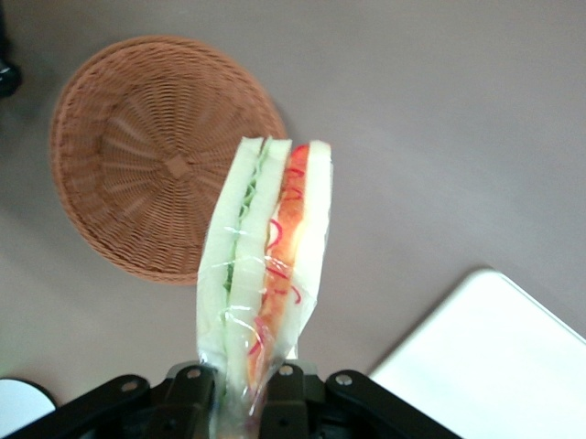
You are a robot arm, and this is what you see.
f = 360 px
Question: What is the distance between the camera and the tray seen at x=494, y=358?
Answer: Approximately 51.2cm

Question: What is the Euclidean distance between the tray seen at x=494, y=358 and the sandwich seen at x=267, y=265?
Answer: Approximately 51.6cm

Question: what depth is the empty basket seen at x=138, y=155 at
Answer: Approximately 45.9cm

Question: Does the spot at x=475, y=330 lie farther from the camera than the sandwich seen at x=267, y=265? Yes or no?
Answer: Yes

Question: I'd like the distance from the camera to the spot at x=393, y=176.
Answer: Approximately 45.7cm

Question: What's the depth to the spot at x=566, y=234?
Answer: Approximately 46.0cm

